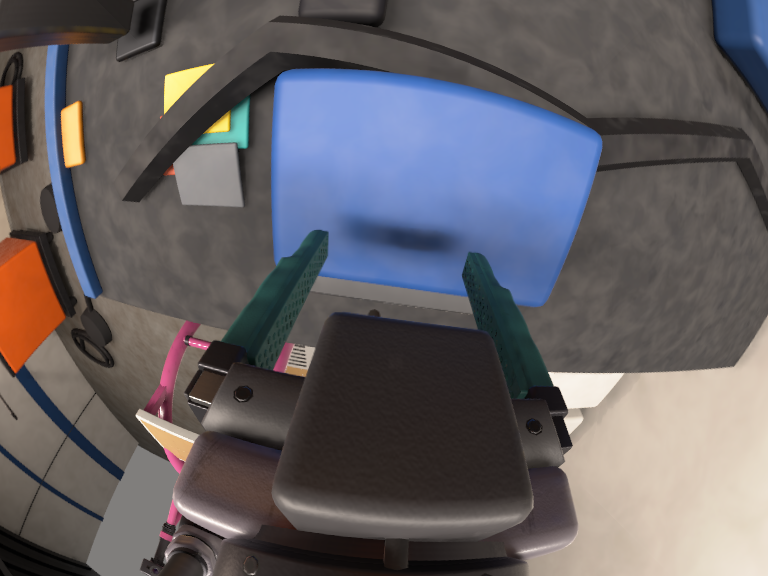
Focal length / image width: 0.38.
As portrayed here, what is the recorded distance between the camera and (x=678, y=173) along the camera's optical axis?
0.225 metres

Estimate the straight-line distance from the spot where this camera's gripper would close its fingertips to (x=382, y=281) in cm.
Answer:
5.9

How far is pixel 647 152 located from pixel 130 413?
5.529m

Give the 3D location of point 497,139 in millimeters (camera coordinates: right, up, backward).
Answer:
(73, 95, -159)

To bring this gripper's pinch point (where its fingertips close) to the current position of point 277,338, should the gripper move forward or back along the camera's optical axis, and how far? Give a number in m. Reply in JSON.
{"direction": "back", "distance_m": 0.070}

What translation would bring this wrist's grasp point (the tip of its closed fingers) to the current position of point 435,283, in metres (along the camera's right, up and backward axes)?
(0.032, -0.017, -0.053)

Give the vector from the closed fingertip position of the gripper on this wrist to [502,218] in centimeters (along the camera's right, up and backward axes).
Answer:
(7.5, 2.9, -2.1)

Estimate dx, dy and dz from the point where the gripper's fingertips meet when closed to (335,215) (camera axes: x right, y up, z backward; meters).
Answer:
(-0.042, 0.030, -0.029)

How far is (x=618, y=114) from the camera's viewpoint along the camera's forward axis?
0.210 metres

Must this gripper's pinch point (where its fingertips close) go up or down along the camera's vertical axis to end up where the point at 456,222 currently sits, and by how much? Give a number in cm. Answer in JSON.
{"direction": "up", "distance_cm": 2.5}

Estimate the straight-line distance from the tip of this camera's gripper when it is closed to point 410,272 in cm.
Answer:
5.2

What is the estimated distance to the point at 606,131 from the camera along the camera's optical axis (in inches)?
7.35

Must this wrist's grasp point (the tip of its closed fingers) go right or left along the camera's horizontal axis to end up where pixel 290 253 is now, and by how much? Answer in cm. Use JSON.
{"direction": "left", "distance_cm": 8.0}

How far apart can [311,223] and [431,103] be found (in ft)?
0.380

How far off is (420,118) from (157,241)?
0.406m

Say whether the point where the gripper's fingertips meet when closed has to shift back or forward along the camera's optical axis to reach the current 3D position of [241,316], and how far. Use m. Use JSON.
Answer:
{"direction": "back", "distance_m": 0.076}

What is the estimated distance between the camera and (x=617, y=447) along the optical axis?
0.982 meters

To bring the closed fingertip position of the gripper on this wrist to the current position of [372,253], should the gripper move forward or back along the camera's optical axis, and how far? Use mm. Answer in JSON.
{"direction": "forward", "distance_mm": 43}

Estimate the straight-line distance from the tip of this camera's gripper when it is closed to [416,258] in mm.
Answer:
46

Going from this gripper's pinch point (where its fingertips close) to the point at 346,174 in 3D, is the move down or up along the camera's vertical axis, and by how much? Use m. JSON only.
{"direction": "up", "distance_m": 0.054}
